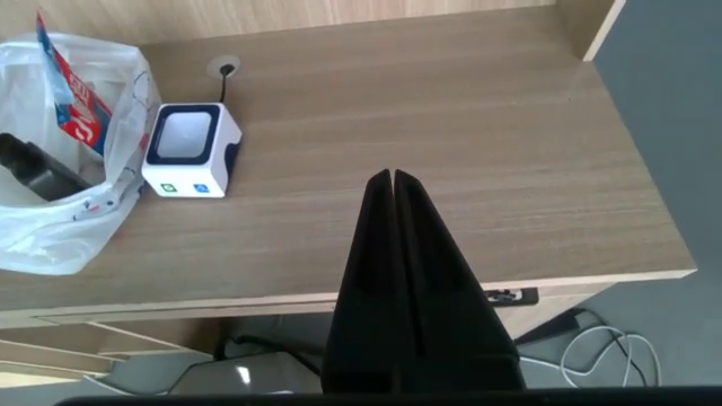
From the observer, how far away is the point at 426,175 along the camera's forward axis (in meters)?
0.467

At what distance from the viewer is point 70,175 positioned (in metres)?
0.464

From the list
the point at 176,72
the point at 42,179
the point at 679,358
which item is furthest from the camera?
the point at 679,358

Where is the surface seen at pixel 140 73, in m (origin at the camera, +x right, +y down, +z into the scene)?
(-0.314, -0.184, 0.526)

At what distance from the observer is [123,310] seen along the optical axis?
1.434ft

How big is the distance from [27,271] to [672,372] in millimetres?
1318

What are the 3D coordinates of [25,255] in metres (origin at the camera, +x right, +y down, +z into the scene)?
(-0.367, 0.060, 0.401)

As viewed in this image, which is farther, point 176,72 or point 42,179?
point 176,72

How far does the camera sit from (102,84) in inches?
21.33

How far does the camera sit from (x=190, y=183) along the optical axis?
17.98 inches

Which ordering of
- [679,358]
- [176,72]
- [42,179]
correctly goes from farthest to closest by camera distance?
[679,358], [176,72], [42,179]

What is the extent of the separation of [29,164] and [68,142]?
4.09 inches

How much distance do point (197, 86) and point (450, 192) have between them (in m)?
0.421

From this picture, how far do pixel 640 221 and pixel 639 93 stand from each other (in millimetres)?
1210

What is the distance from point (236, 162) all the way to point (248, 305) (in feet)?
0.618

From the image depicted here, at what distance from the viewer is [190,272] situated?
1.395ft

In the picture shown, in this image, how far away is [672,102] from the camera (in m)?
1.305

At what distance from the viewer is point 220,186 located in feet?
1.515

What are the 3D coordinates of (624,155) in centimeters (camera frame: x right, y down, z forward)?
(34.1, -6.0, 46.8)

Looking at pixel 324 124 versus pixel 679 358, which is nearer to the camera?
pixel 324 124

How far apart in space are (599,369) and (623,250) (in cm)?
71.5

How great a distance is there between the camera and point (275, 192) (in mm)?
469

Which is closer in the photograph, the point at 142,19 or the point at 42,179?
the point at 42,179
